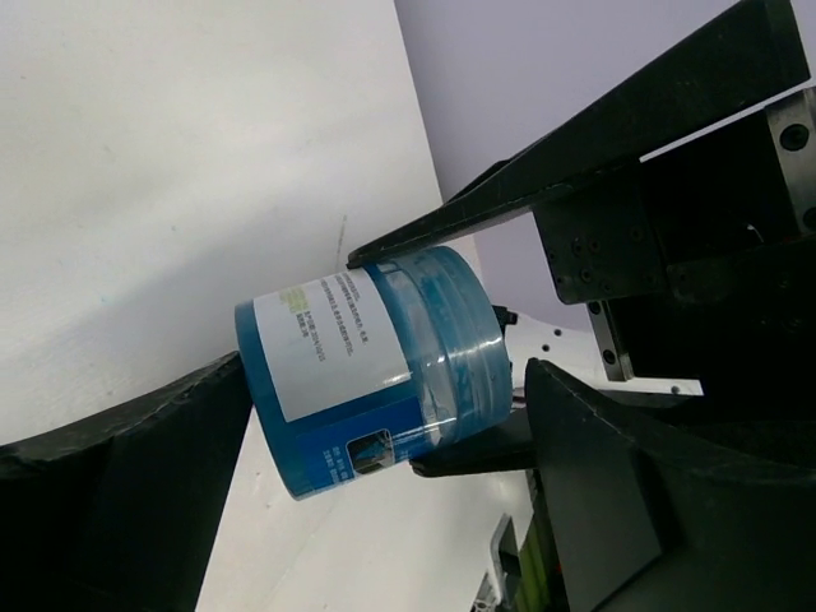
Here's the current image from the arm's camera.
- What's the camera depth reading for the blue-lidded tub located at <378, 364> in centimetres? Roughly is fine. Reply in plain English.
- The picture puts the blue-lidded tub located at <378, 364> at a depth of 13cm.
